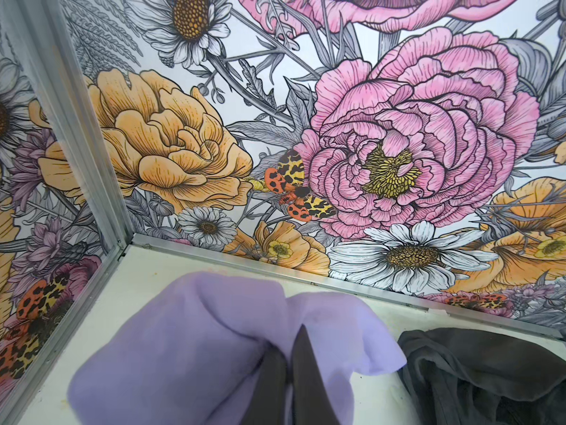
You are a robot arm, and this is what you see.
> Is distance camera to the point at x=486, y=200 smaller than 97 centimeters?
Yep
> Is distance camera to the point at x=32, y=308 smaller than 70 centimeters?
Yep
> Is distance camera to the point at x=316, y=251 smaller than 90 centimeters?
Yep
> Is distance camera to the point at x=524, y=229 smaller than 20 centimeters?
Nope
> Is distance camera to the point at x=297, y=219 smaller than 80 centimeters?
Yep
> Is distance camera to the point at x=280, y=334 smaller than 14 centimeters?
Yep
